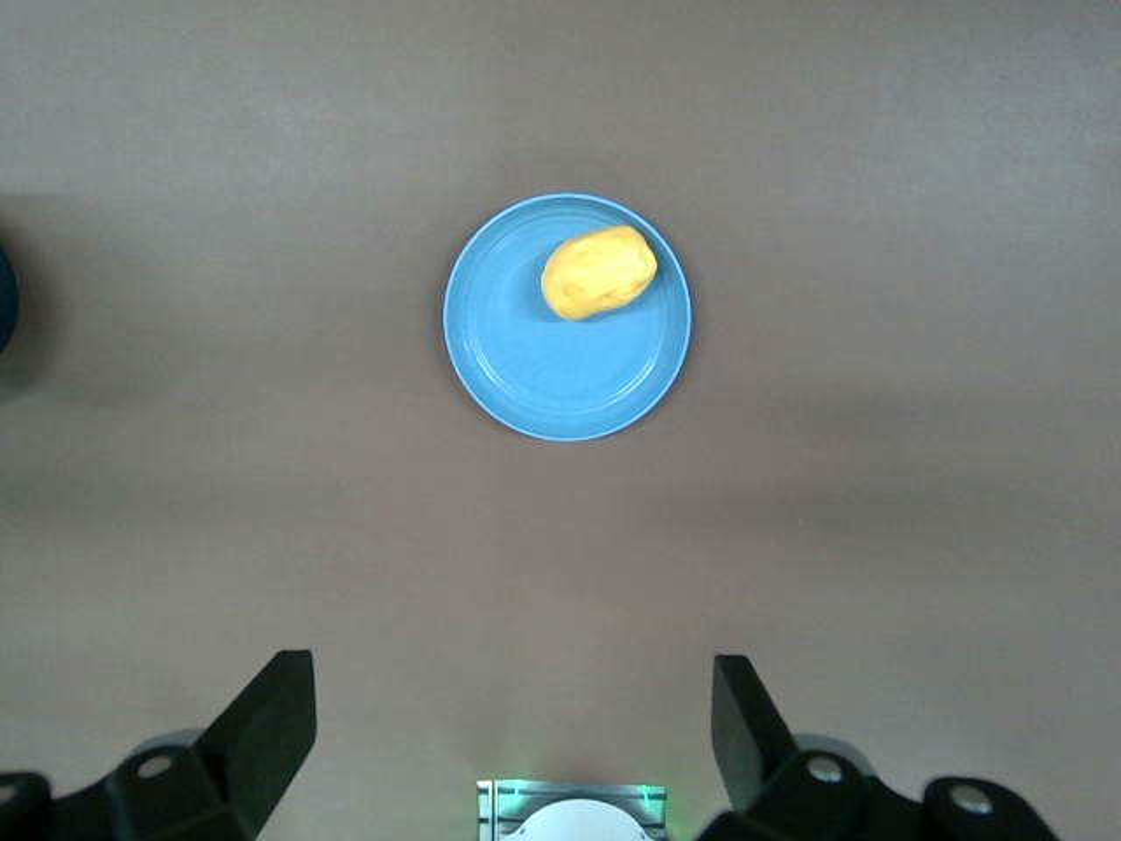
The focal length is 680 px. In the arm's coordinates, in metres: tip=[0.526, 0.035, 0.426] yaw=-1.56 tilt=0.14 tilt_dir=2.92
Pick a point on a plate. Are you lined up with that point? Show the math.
Plate: pixel (543, 368)
Going straight down, the gripper lands at: (561, 371)
Error right in the image ≈ -0.015 m
Error up in the image ≈ 0.002 m
Image right, in the arm's axes = (cos(yaw), sin(yaw)) = (cos(-1.56), sin(-1.56)) = (0.011, -1.000)
Image up, in the arm's axes = (-sin(yaw), cos(yaw)) = (1.000, 0.011)
Move = error right × image right + error up × image up = -0.015 × (0.011, -1.000) + 0.002 × (1.000, 0.011) = (0.002, 0.015) m
Target = tip + move = (0.526, 0.035) + (0.002, 0.015) = (0.528, 0.050) m
Distance to move = √(0.002² + 0.015²) = 0.015 m
Lined up (within 0.02 m)? 0.015 < 0.02, so yes
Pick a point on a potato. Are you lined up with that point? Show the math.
Potato: pixel (599, 274)
Going straight down, the gripper lands at: (561, 371)
Error right in the image ≈ 0.031 m
Error up in the image ≈ 0.081 m
Image right, in the arm's axes = (cos(yaw), sin(yaw)) = (cos(-1.56), sin(-1.56)) = (0.011, -1.000)
Image up, in the arm's axes = (-sin(yaw), cos(yaw)) = (1.000, 0.011)
Move = error right × image right + error up × image up = 0.031 × (0.011, -1.000) + 0.081 × (1.000, 0.011) = (0.081, -0.030) m
Target = tip + move = (0.526, 0.035) + (0.081, -0.030) = (0.607, 0.005) m
Distance to move = √(0.081² + (-0.030)²) = 0.086 m
Lined up (within 0.02 m)? 0.086 ≥ 0.02, so no
